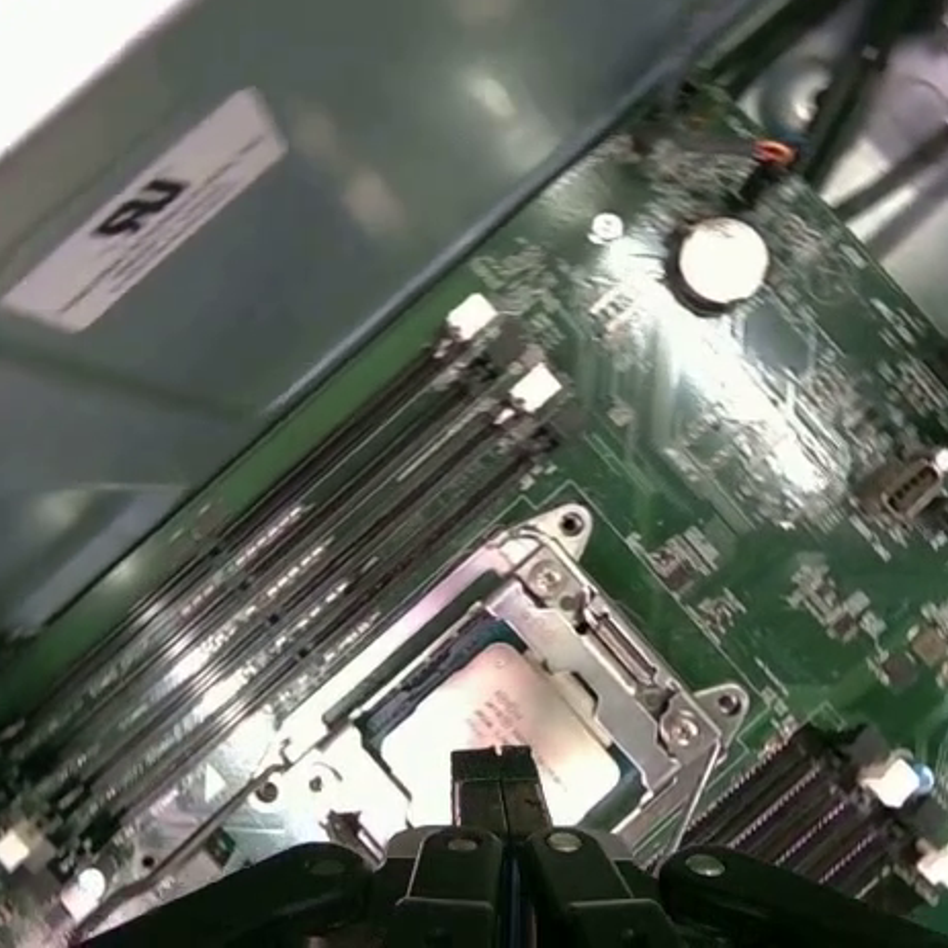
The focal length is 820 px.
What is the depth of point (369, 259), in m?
0.14
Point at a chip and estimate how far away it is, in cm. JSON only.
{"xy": [506, 707], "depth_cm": 18.1}
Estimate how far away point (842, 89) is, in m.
0.20
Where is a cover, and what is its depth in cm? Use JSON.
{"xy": [607, 652], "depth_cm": 18.3}
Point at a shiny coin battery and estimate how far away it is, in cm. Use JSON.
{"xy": [723, 261], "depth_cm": 18.5}
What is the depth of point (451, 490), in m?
0.19
